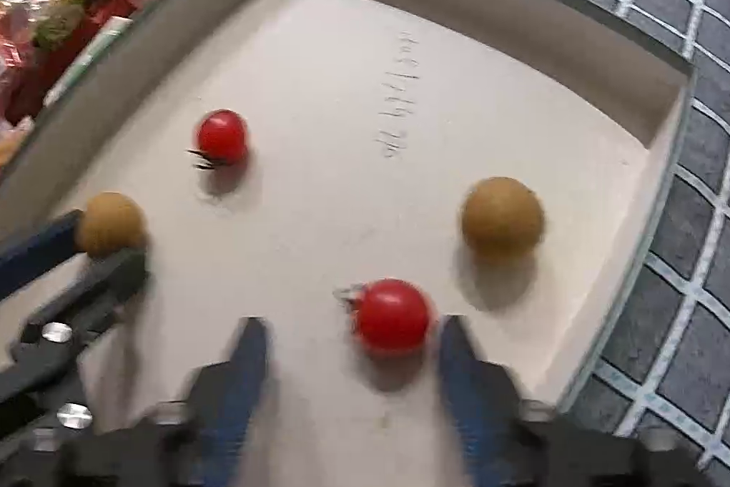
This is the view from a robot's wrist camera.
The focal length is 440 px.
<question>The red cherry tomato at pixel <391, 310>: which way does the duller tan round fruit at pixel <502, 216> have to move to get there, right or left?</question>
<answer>left</answer>
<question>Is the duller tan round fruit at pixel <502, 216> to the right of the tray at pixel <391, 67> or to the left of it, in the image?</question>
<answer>right</answer>
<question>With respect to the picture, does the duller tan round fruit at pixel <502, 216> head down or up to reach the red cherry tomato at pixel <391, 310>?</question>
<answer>down</answer>
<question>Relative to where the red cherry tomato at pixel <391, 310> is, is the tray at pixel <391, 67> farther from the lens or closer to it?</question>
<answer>farther</answer>
